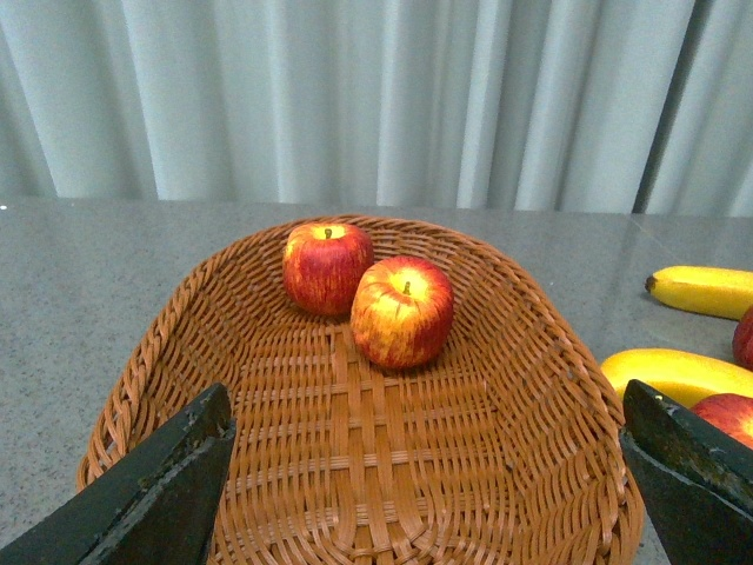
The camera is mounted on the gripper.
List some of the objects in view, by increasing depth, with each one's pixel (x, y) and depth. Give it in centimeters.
1. brown wicker basket: [505, 447], 26.1 cm
2. red apple: [401, 313], 28.3 cm
3. yellow banana: [687, 378], 29.1 cm
4. red apple: [324, 265], 32.6 cm
5. red apple: [742, 337], 32.8 cm
6. yellow banana: [720, 292], 39.6 cm

